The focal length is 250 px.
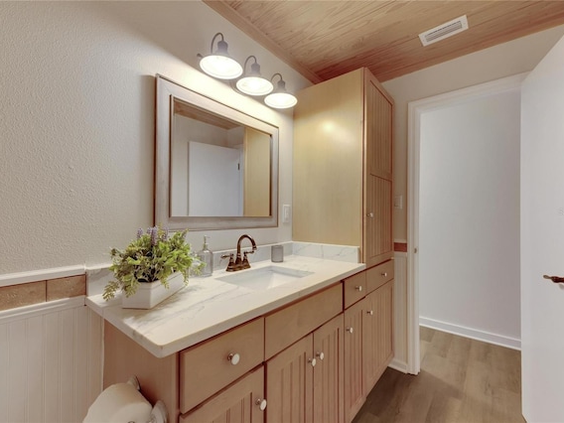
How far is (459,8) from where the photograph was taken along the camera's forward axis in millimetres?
1455

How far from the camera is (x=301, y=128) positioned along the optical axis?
1.89 m

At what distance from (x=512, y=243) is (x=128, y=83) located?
126 inches

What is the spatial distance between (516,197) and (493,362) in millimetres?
1463

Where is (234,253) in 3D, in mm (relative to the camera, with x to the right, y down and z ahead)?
(-276, 246, 1460)

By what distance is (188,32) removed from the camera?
126 centimetres

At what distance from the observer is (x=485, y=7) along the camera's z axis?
1454 mm

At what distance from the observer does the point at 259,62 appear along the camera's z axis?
1.64 metres

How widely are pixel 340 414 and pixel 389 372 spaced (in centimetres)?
94

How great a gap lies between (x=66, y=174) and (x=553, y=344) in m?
2.28

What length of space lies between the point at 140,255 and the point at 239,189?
79 centimetres

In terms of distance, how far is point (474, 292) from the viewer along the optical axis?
8.40ft

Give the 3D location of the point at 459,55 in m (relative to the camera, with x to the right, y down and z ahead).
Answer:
(1.28, -1.13, 1.86)

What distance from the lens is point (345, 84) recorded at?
1.68 m

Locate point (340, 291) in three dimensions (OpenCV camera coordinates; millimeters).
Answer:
(296, 410, 1300)

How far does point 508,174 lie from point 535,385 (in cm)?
179

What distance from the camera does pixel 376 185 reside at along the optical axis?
1761mm

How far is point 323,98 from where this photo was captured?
70.2 inches

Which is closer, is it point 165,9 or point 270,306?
point 270,306

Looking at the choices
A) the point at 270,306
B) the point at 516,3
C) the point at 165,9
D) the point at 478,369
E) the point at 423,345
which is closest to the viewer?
the point at 270,306

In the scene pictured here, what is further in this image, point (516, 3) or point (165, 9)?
point (516, 3)

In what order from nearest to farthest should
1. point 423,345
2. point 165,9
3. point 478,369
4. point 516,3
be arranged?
point 165,9 < point 516,3 < point 478,369 < point 423,345

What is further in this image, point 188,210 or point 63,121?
point 188,210
